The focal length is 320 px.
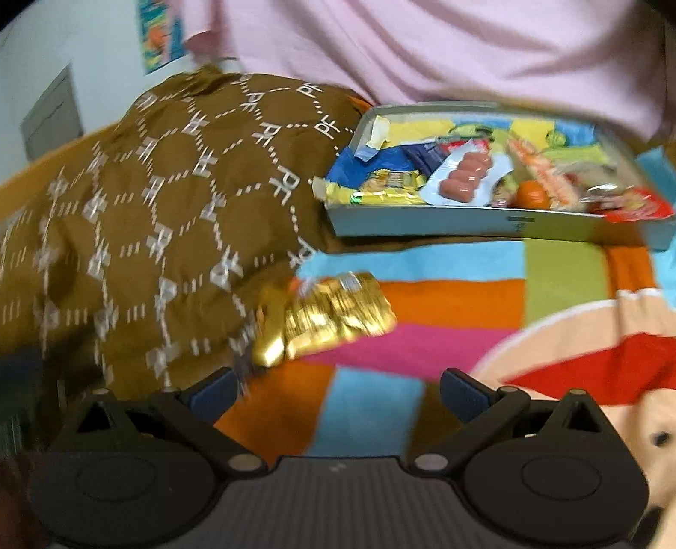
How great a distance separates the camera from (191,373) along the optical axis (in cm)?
21.2

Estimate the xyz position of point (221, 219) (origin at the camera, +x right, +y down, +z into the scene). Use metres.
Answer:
(-0.107, -0.051, 0.276)

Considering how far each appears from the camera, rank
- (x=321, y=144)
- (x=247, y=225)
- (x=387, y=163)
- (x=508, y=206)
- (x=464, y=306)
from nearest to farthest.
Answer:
(x=464, y=306) → (x=508, y=206) → (x=247, y=225) → (x=321, y=144) → (x=387, y=163)

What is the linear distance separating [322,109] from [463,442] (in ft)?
1.219

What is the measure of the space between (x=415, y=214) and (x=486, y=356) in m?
0.124

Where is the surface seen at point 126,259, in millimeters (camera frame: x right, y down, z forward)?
(-218, -19, 276)

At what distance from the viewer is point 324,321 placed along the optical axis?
230 mm

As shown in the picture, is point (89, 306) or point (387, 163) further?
point (387, 163)

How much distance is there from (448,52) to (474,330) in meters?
0.392

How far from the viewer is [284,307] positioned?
234mm

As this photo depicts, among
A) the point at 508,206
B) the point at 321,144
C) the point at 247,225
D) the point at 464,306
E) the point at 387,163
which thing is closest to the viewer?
the point at 464,306

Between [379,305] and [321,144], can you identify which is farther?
[321,144]

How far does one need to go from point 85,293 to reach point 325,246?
0.835 ft

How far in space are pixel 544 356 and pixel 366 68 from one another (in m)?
0.434

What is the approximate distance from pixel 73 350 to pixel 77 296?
5.6cm

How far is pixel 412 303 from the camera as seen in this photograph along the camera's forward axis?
234 mm

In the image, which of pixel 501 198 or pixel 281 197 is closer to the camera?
pixel 501 198

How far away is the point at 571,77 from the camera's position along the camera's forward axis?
0.303 metres

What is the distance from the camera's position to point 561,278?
0.205 m

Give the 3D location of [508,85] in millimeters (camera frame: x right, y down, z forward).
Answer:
(236, -269, 341)

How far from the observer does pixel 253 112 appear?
328mm

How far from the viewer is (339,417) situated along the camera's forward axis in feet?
0.647

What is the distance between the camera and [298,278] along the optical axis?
0.946 ft
